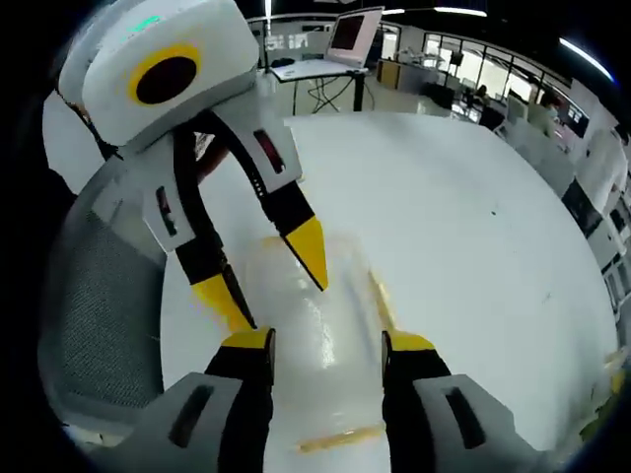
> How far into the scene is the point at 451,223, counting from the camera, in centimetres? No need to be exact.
30 centimetres
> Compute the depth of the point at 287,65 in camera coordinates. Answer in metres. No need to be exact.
0.59 metres
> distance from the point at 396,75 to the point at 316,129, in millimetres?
4902 millimetres
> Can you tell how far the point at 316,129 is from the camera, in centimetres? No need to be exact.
50 centimetres
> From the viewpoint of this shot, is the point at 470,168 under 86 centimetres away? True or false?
true
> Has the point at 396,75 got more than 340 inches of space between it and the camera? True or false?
false
